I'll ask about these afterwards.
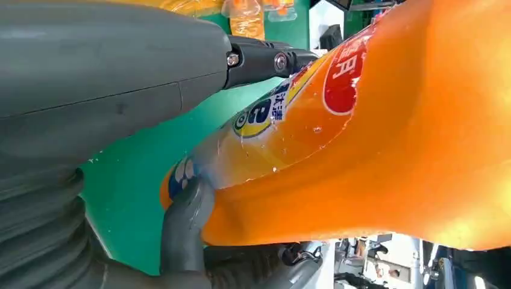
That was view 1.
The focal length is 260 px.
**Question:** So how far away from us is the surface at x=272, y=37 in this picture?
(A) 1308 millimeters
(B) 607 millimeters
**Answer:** B

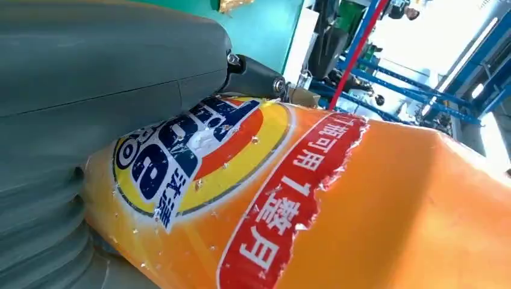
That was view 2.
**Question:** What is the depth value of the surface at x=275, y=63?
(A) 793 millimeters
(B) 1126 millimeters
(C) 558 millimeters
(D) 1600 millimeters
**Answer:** A

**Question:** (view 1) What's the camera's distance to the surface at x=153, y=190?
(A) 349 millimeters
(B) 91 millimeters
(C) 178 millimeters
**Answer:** A

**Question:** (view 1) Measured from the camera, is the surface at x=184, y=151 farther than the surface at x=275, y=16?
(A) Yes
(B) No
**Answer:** B

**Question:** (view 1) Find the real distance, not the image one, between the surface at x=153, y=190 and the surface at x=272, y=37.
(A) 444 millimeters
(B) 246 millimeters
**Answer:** A

